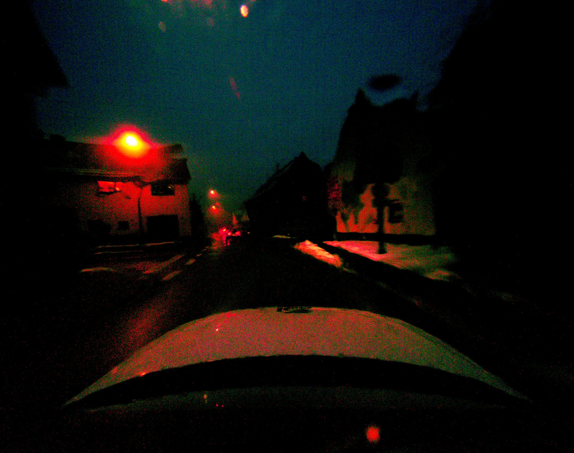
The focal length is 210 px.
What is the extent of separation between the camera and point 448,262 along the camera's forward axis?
7072 mm

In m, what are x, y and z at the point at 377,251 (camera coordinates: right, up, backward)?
(3.83, -1.13, -9.47)

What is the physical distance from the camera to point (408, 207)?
11.8 meters

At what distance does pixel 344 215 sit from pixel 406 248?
7438mm

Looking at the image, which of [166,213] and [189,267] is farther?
[166,213]

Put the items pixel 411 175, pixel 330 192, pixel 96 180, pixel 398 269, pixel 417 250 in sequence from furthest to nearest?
pixel 96 180, pixel 330 192, pixel 411 175, pixel 417 250, pixel 398 269

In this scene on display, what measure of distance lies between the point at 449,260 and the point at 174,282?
8.79 m

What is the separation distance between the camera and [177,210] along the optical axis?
798 inches

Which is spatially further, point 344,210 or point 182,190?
point 182,190

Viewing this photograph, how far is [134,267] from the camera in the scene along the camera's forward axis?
8797 millimetres

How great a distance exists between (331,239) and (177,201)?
14.7 metres

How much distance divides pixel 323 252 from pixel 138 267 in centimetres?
817

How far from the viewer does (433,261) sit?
721cm

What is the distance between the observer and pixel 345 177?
53.7ft

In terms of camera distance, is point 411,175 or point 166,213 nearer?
point 411,175

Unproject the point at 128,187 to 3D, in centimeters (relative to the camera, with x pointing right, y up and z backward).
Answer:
(-1397, 321, -1846)

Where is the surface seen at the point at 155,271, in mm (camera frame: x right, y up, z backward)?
(-5108, -1717, -8089)

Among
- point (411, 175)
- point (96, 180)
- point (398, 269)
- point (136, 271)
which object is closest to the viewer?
point (398, 269)

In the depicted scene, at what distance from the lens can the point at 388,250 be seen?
30.6 ft

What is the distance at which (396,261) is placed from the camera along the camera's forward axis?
25.1 feet

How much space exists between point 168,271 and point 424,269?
28.3 ft

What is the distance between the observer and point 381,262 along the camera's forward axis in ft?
25.6

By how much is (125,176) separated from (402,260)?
70.0 feet
